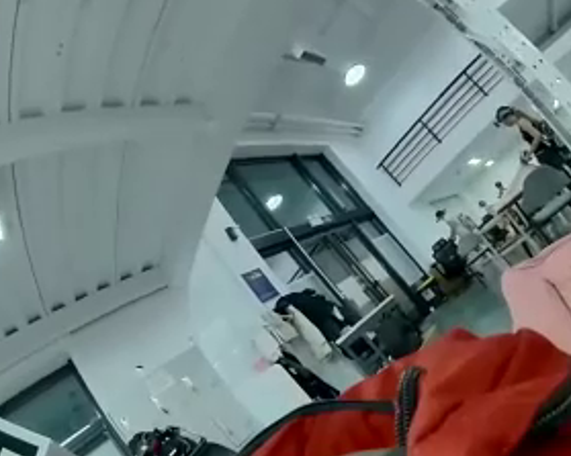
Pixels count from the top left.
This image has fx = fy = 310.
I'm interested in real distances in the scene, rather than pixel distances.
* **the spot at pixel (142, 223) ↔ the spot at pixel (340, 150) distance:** 5.00m
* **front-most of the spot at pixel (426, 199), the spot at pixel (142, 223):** the spot at pixel (142, 223)
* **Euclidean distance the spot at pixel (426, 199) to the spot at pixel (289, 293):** 3.78m
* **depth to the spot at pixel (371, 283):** 4.94m
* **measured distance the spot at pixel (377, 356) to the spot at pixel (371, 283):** 2.41m
